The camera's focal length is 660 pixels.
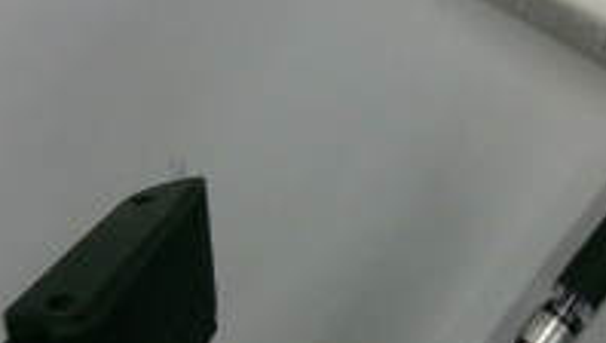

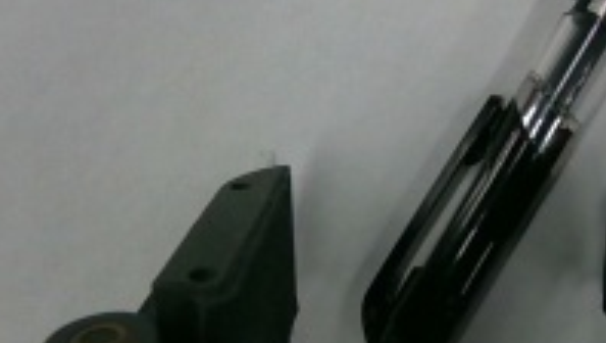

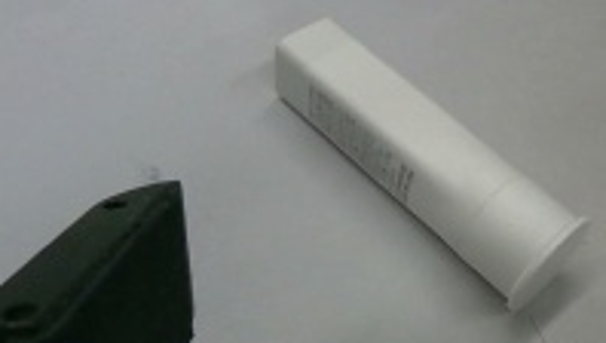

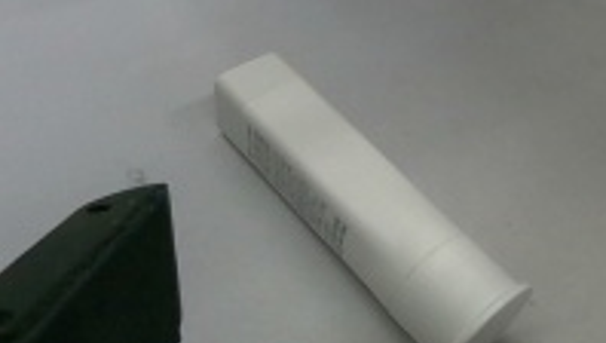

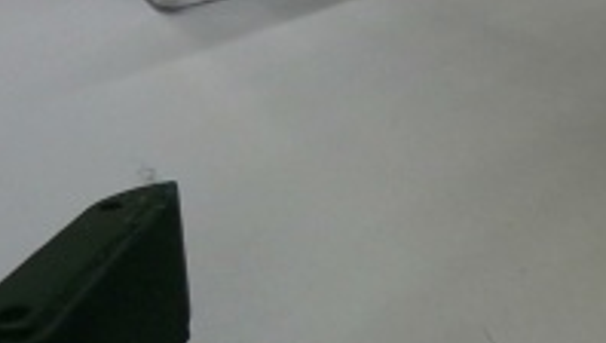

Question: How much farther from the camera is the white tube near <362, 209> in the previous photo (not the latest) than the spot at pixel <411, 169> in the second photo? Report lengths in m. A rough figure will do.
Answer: 0.03 metres

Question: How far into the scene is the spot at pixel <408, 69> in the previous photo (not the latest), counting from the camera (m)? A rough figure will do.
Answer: 0.20 metres

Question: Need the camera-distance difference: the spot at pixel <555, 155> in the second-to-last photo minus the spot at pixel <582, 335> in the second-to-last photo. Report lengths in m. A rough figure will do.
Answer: 0.04 metres

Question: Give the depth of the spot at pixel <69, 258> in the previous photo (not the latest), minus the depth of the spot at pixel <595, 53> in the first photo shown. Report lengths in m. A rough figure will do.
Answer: -0.09 metres

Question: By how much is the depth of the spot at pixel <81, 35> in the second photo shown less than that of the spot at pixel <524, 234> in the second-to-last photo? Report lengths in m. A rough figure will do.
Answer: 0.05 metres

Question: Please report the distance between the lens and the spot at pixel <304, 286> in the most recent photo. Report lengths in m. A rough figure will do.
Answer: 0.19 metres

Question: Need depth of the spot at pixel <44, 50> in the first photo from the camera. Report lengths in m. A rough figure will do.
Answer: 0.19 metres

